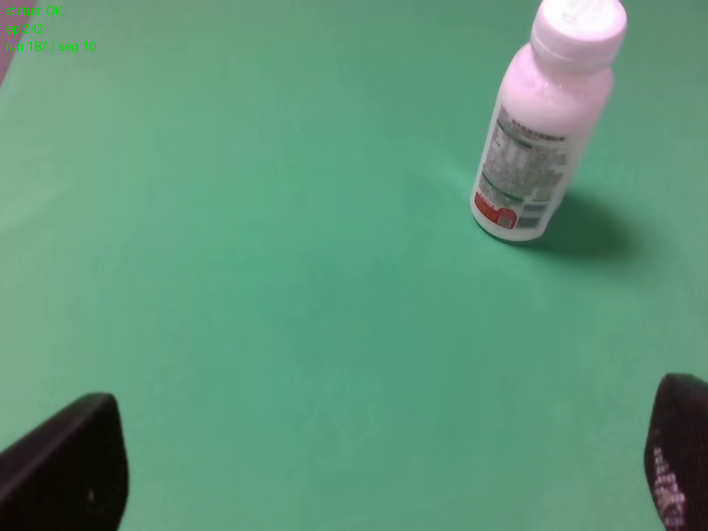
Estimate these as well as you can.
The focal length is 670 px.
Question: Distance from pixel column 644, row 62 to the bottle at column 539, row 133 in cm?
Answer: 22.6 cm

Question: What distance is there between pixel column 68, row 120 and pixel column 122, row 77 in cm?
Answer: 5.1 cm

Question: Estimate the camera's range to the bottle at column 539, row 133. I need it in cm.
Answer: 33.6 cm

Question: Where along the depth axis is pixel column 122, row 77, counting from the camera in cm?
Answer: 48.7 cm

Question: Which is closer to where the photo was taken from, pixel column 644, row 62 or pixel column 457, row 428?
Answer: pixel column 457, row 428

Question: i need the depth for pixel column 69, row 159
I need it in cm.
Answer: 44.6 cm

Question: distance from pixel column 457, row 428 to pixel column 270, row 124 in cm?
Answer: 24.2 cm

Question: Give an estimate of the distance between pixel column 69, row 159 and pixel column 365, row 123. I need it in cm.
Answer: 19.9 cm

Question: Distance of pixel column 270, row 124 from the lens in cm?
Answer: 46.7 cm

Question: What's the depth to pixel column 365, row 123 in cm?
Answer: 46.9 cm

